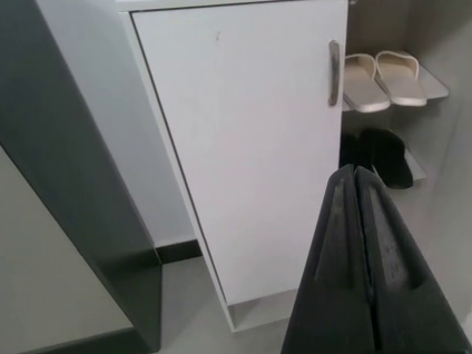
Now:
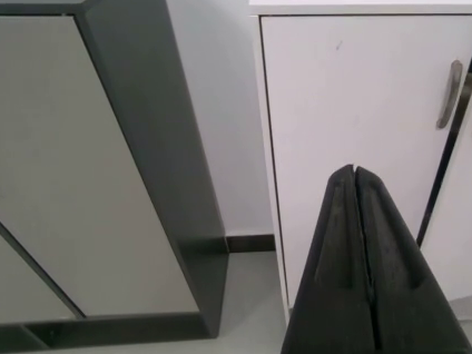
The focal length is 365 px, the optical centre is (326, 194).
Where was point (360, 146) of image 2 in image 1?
[260, 132]
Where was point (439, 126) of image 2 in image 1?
[330, 104]
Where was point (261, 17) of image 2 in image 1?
[131, 13]
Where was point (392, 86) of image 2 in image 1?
[278, 70]
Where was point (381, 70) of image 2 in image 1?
[264, 56]
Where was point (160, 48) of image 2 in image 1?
[41, 58]
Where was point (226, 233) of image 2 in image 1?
[155, 244]
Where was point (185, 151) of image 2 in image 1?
[90, 165]
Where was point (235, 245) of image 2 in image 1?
[166, 255]
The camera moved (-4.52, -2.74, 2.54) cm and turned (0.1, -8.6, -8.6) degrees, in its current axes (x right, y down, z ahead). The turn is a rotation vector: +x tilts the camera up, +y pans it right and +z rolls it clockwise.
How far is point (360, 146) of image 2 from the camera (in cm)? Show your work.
In image 1: (260, 132)
Lens distortion: small
Without the rotation = (260, 132) rotated by (-0.1, 8.6, 8.6) degrees = (325, 129)
Parallax in x = 325 − 360 = -35 px
Pixels from centre = 325 − 326 = -1 px
Depth = (focal length × move right − pixels from centre × move ahead) / parallax = (365 × (-4.52) − (-1) × 2.54) / (-35) = (-1649.8 − (-2.54)) / (-35) = -1647.26 / (-35) = 47.1 cm
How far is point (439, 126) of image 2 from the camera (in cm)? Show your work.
In image 1: (330, 104)
Lens distortion: small
Without the rotation = (330, 104) rotated by (-0.1, 8.6, 8.6) degrees = (399, 109)
Parallax in x = 399 − 439 = -40 px
Pixels from centre = 399 − 326 = 73 px
Depth = (focal length × move right − pixels from centre × move ahead) / parallax = (365 × (-4.52) − 73 × 2.54) / (-40) = (-1649.8 − 185.42) / (-40) = -1835.22 / (-40) = 45.9 cm
